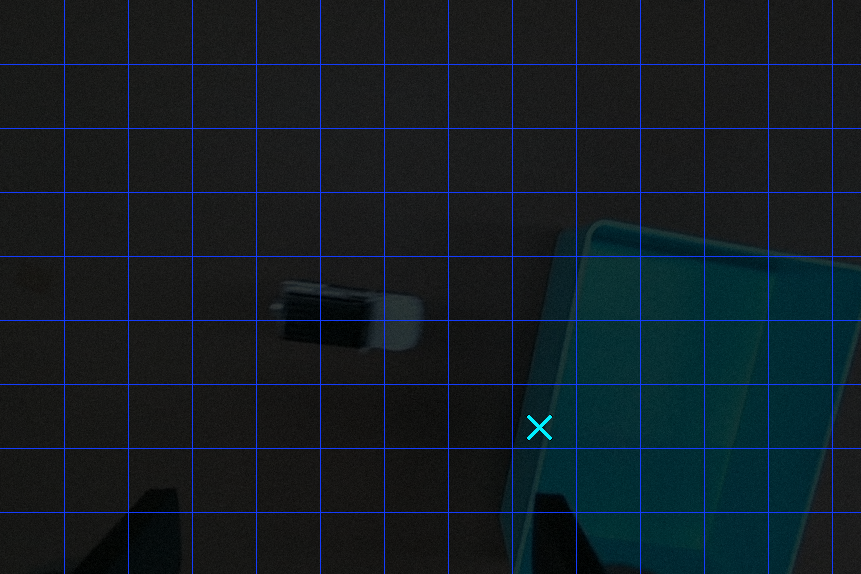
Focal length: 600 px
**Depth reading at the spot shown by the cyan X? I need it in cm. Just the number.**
50.5

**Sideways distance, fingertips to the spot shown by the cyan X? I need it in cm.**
right 12.9

